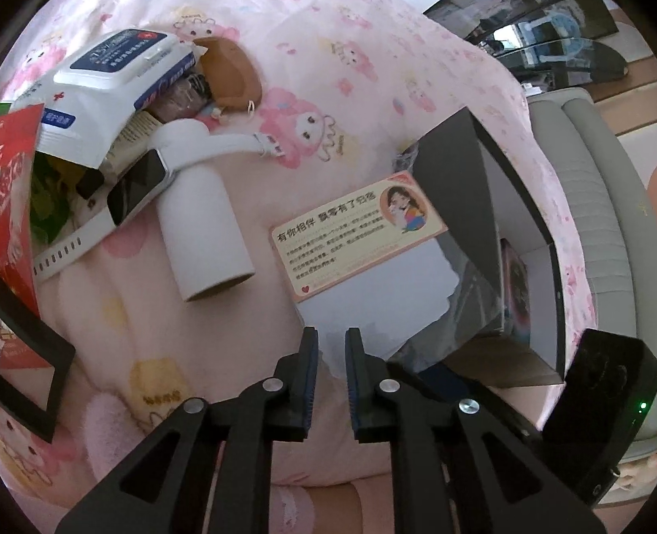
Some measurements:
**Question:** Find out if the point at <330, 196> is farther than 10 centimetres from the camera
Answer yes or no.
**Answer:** Yes.

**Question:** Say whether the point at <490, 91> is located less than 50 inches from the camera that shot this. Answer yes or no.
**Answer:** Yes.

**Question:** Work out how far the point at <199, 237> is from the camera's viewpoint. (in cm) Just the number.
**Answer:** 10.9

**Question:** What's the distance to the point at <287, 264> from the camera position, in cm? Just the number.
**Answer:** 15.6

